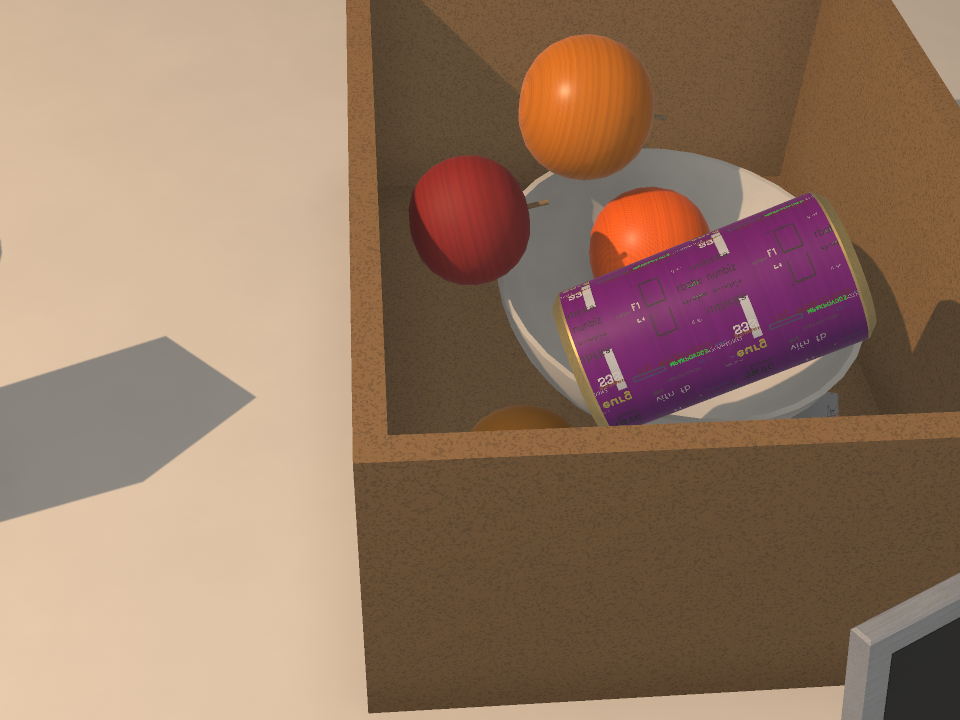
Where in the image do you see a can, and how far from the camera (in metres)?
(715, 313), 0.505 metres

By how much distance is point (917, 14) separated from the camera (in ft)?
3.382

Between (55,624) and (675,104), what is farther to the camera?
(675,104)

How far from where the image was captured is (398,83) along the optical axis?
78.4cm

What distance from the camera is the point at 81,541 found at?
62.6 cm

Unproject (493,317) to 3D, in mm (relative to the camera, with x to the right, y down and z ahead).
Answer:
(8, -25, 749)

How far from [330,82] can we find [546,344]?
367 mm

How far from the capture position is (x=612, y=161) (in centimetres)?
63.1

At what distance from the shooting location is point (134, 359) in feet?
2.358

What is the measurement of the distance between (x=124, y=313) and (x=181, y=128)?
0.193 m

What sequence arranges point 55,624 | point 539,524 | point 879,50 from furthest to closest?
1. point 879,50
2. point 55,624
3. point 539,524

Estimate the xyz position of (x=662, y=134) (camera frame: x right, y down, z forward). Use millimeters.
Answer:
(120, -148, 827)

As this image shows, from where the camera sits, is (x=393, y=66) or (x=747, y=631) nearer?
(x=747, y=631)

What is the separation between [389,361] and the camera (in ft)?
2.360

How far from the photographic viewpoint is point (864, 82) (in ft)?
2.318

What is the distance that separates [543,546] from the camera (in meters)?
0.488

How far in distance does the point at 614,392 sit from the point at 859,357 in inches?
10.60

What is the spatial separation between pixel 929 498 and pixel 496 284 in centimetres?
34.2
